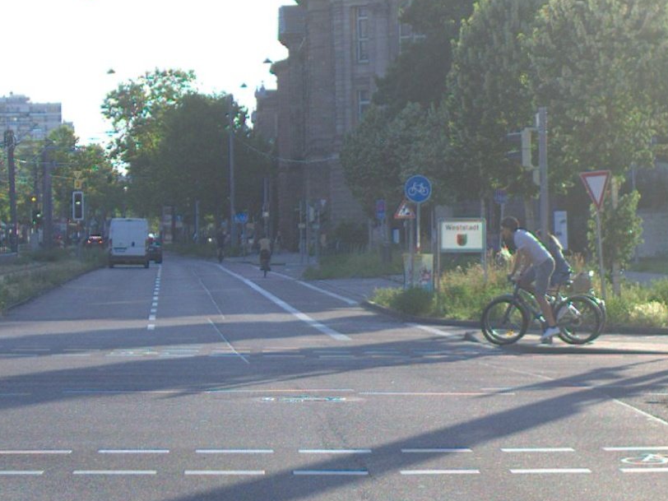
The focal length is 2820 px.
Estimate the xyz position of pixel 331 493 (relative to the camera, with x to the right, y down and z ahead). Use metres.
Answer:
(-0.02, 1.44, 16.87)

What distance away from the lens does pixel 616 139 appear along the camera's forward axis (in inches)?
2201

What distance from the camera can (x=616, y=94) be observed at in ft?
182

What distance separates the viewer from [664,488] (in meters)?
17.3

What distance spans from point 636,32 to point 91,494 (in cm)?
3984

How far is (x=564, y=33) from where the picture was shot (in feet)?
184

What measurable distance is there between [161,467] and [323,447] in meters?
2.18

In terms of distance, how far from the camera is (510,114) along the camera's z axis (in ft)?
229

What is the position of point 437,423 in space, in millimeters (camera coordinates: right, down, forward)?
(845, 1407, 23106)

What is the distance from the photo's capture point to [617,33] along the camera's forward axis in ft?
183

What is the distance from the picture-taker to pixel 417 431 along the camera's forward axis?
22.3 metres

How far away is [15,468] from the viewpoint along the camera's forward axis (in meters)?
18.6

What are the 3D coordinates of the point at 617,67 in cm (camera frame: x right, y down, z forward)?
(556, -356, 5567)

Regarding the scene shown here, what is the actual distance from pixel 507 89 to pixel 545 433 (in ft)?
159

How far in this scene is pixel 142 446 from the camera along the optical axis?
20717 mm
